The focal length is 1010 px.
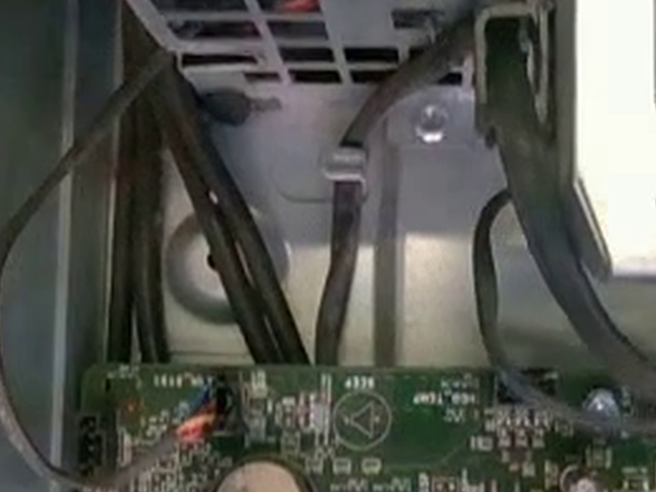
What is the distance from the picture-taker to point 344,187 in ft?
0.77

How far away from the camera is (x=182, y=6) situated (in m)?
0.19

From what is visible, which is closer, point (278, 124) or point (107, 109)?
point (107, 109)

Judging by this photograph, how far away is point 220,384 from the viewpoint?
200 millimetres

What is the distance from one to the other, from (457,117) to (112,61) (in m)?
0.08

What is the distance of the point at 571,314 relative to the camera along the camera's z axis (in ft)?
0.49

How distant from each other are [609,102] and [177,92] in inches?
4.68

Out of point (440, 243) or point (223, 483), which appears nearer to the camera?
point (223, 483)

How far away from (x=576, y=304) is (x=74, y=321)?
11.5cm

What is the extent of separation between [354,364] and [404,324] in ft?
0.07

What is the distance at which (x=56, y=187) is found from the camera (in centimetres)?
19.6

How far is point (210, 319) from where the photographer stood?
23.4 cm

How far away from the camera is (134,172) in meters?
0.24

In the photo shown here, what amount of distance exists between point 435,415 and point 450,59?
0.07 meters

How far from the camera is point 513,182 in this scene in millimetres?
146

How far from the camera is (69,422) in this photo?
0.700 ft

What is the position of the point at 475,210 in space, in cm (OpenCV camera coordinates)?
(3.4, -0.8, 22.9)

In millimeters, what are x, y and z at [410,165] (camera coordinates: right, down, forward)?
(19, -18, 233)

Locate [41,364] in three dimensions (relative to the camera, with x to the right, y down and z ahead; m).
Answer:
(-0.056, 0.024, 0.205)

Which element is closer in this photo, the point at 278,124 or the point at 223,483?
the point at 223,483

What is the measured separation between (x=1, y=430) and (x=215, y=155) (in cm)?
7.7
